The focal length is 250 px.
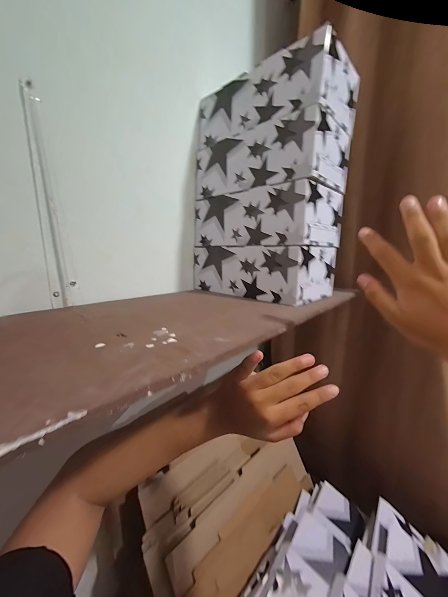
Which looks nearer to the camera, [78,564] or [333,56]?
[78,564]

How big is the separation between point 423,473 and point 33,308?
815 mm

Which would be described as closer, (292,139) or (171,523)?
(292,139)

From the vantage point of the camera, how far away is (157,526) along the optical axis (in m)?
0.455

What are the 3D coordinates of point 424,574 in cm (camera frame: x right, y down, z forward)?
(35.9, 49.5, 43.9)

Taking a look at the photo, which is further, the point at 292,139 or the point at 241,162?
the point at 241,162

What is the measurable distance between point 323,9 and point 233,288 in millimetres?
636

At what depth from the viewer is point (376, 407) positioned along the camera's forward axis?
59.4 centimetres

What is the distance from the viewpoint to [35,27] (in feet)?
0.874

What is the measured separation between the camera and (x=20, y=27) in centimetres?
24.4

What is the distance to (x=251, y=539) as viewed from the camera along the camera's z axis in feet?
1.624

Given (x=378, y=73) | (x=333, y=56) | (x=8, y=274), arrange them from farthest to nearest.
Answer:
(x=378, y=73), (x=333, y=56), (x=8, y=274)

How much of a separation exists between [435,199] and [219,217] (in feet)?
1.166

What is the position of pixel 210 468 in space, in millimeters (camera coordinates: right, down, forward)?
(-31, 382, 551)

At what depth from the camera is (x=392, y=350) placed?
0.544m

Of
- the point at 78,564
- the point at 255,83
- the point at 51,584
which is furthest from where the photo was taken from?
the point at 255,83

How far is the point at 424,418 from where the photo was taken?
516mm

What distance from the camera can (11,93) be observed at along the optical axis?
271mm

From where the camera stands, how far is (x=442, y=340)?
0.736ft

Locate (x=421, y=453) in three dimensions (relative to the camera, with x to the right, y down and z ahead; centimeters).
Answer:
(42.9, 33.7, 53.2)

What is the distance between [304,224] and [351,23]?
18.11 inches

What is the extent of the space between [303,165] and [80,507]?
1.762ft

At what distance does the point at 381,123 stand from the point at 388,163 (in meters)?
0.080
